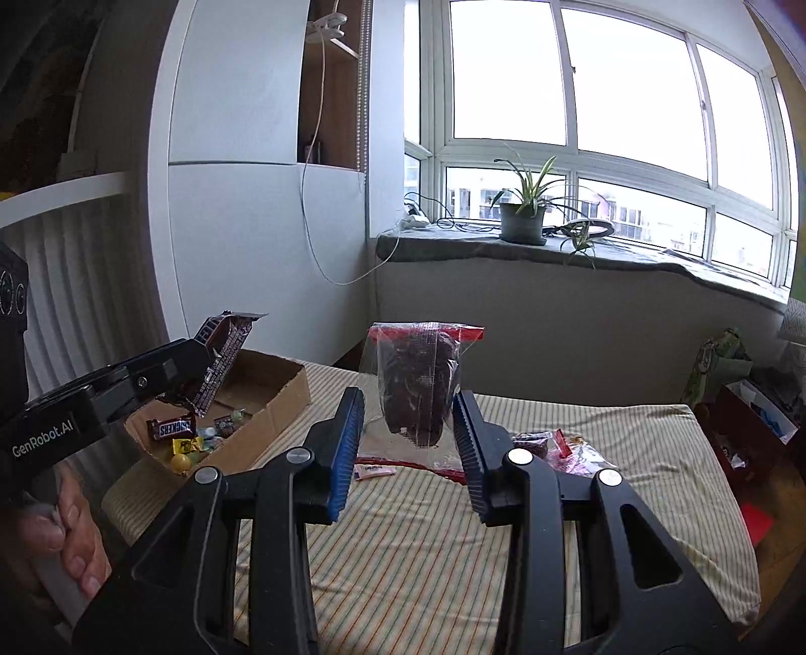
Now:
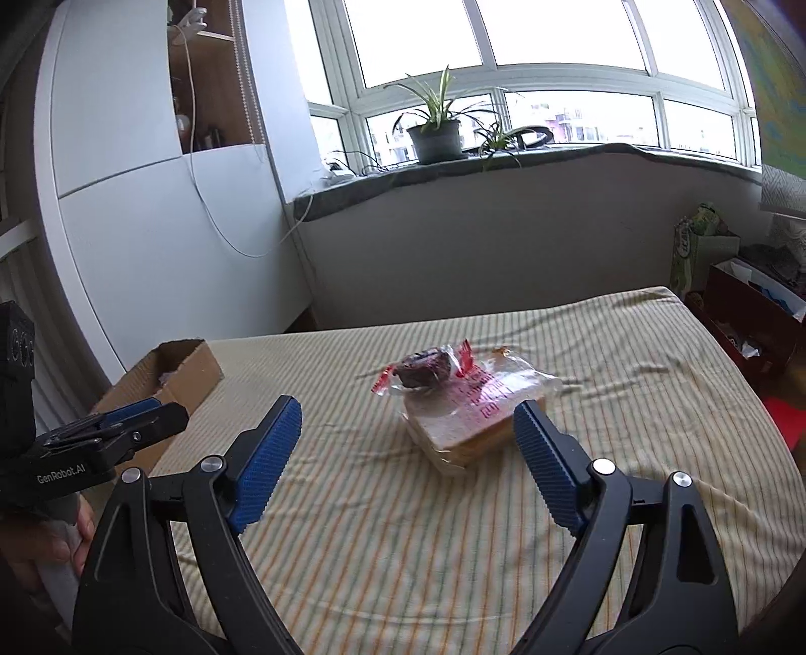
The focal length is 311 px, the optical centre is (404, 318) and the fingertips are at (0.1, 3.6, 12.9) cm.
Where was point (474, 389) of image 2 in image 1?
[563, 466]
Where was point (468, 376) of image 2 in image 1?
[567, 458]
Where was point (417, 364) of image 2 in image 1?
[532, 444]
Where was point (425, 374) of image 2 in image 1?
[536, 452]
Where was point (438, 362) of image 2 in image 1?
[545, 444]
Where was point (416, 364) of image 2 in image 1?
[531, 443]
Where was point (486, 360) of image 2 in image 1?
[572, 446]
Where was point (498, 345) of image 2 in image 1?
[568, 432]
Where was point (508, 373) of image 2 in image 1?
[586, 459]
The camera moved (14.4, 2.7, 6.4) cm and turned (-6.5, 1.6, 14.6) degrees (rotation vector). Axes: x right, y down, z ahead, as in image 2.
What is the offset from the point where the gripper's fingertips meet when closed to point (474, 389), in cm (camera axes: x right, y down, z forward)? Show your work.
In image 1: (563, 466)
Lens distortion: too large to triangulate
Depth by eye: about 23.5 cm
Right of the camera: about 5.5 cm
Down from the camera: about 5.6 cm
From the fingertips = (right, down, depth) - fingertips = (5.5, 5.6, 23.5) - (0.1, 3.6, 12.9) = (5.4, 2.0, 10.6) cm
Between the fingers? no
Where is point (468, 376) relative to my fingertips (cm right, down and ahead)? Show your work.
In image 1: (567, 458)
Lens distortion: too large to triangulate
Depth by eye: about 24.8 cm
Right of the camera: about 5.2 cm
Down from the camera: about 4.8 cm
From the fingertips = (right, down, depth) - fingertips = (5.2, 4.8, 24.8) - (0.1, 3.6, 12.9) = (5.1, 1.2, 11.9) cm
Between the fingers? no
